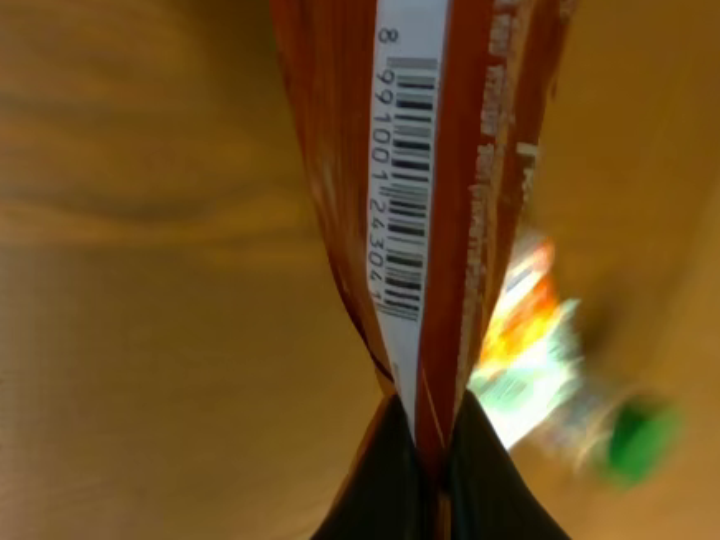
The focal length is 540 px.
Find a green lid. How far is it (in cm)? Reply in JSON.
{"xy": [628, 454], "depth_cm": 38.1}
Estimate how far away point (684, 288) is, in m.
0.56
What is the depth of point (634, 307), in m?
0.50
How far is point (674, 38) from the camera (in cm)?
40.3
